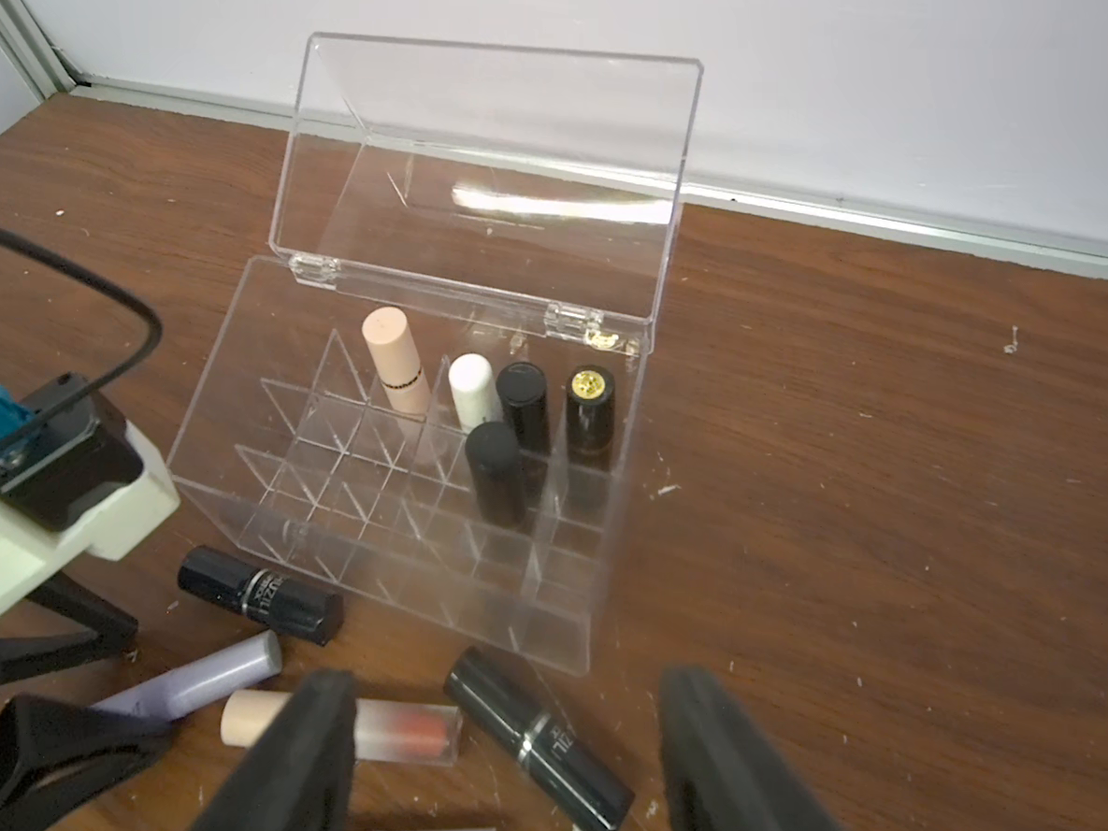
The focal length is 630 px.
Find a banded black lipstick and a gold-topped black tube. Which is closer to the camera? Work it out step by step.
Banded black lipstick: pixel (260, 594), depth ~ 28.6 cm
Gold-topped black tube: pixel (589, 412), depth ~ 25.2 cm
Depths: 25.2 < 28.6
Closer: gold-topped black tube
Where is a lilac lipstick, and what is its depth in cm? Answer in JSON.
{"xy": [198, 680], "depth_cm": 26.3}
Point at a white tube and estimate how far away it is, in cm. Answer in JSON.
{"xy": [472, 388], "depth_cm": 26.6}
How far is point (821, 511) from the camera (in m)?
0.293
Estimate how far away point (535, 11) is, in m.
0.403
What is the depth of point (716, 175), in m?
0.435
